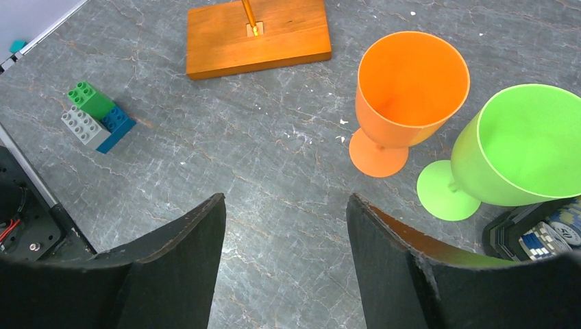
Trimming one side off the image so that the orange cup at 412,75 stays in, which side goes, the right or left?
Left.
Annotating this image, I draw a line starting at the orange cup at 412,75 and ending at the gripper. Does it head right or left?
Left.
